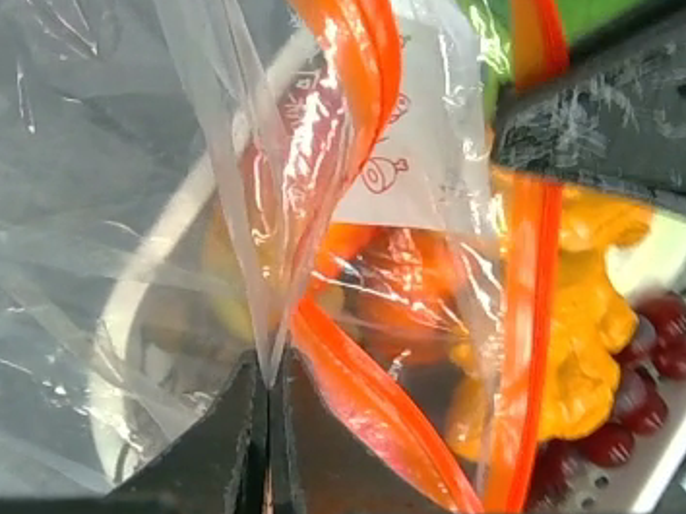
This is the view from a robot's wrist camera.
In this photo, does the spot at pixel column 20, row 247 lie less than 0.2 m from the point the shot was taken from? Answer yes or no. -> no
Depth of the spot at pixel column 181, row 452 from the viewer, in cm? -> I'd estimate 9.3 cm.
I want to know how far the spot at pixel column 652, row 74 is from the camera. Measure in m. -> Roughly 0.142 m.
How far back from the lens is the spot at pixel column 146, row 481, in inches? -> Maybe 3.3 in.
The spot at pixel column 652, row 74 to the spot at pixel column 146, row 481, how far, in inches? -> Roughly 4.5 in.
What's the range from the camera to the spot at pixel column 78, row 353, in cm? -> The camera is 31.7 cm from the spot at pixel column 78, row 353.
